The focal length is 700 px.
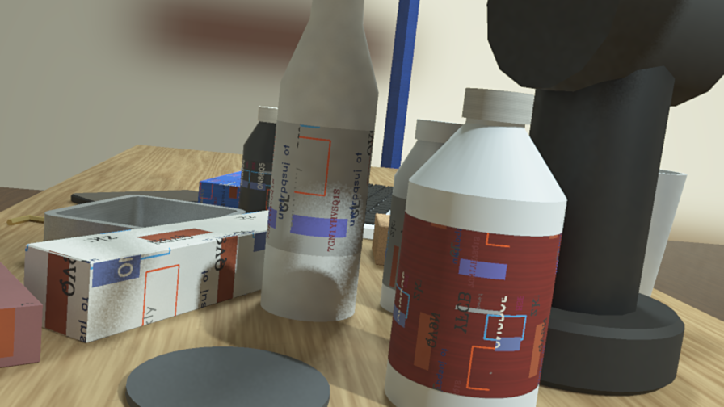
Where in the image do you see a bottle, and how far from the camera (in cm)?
(477, 264), 28.1 cm

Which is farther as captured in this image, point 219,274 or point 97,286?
point 219,274

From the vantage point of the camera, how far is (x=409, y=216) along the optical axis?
0.304 metres

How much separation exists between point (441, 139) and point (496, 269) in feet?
0.552

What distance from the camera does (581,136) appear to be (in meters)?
0.355

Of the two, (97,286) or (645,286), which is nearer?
(97,286)

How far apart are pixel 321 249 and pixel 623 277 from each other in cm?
16.6

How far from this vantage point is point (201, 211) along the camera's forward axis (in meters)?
0.580

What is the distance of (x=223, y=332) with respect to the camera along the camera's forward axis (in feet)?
1.239

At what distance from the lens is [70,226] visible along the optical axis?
46.9cm

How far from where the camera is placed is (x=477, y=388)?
0.946 ft

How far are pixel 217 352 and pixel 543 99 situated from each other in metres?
0.213

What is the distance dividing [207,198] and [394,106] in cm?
196.6

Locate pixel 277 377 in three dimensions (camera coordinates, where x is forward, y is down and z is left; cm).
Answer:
(31.5, 7.9, 3.8)

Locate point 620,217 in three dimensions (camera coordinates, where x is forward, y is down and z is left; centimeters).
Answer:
(35.7, 0.7, -13.3)

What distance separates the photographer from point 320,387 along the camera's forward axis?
30.9 cm

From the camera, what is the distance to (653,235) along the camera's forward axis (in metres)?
0.481

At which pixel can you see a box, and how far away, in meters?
(144,274), 0.367 meters

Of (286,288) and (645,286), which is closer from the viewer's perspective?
(286,288)
